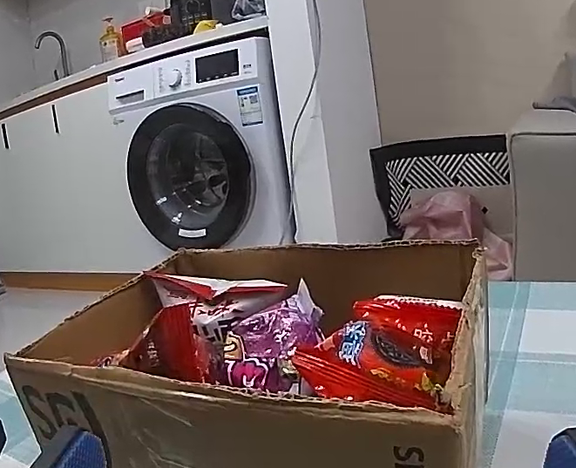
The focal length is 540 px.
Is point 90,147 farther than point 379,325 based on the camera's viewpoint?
Yes

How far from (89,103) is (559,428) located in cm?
245.5

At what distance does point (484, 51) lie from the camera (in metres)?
2.388

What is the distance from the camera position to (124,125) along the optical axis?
215.5 cm

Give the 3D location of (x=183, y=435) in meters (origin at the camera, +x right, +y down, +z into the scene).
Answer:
(-0.041, 0.075, 0.191)

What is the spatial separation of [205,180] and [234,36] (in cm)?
60.3

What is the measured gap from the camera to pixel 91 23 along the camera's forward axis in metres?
3.169

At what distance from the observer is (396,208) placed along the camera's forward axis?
2593 millimetres

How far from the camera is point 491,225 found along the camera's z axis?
2413 millimetres

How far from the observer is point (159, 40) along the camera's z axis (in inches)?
88.72

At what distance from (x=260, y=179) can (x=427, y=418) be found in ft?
6.178

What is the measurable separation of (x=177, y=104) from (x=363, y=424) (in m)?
1.972

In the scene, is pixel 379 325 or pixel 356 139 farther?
pixel 356 139

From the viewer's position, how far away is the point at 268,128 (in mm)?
1951

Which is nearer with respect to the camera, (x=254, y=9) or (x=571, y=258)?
(x=571, y=258)

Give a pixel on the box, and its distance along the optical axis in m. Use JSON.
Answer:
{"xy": [300, 465], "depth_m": 0.169}

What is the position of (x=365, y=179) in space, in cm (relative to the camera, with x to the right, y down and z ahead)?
(34.7, -24.9, 239.7)

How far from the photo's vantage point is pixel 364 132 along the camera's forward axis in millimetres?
2431
